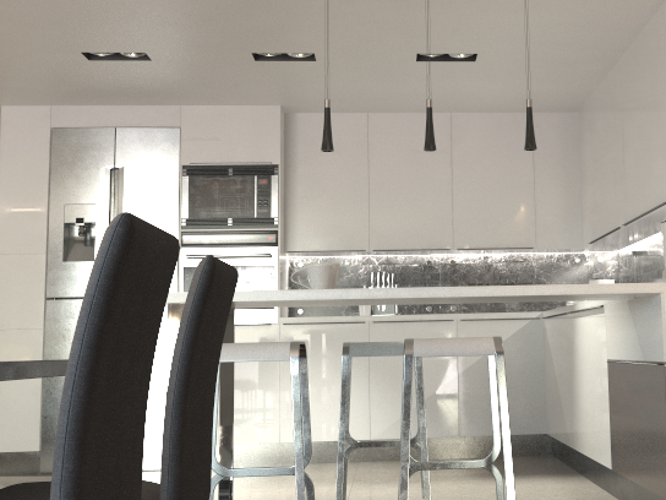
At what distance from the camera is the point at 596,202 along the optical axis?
7.24m

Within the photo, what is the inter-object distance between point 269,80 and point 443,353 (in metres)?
3.70

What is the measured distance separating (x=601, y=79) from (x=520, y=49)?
3.08ft

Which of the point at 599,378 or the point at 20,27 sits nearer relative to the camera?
the point at 599,378

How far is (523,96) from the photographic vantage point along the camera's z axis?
24.3 ft

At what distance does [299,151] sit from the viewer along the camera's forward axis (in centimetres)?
799

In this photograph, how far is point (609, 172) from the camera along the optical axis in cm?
680

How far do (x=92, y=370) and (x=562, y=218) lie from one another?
6642mm

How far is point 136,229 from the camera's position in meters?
1.57

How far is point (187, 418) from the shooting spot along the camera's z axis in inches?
88.2

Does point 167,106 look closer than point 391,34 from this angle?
No

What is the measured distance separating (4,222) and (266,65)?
2.32m

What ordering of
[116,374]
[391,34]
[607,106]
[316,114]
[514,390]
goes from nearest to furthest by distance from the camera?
[116,374]
[391,34]
[607,106]
[514,390]
[316,114]

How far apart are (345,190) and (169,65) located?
1.77m

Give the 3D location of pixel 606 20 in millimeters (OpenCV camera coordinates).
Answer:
(1467, -1238, 5622)

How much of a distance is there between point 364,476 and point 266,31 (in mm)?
2740

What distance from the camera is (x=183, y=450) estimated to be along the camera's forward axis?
222cm

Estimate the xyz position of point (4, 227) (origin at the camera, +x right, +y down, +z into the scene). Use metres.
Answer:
(-2.21, -0.17, 7.80)

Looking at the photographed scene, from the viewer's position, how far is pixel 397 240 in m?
7.90

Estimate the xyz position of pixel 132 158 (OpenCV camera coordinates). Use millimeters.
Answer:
(-1372, -642, 7795)

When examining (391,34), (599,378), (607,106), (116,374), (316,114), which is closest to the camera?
(116,374)

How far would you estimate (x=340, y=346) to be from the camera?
24.9ft

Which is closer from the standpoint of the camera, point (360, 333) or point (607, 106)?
point (607, 106)
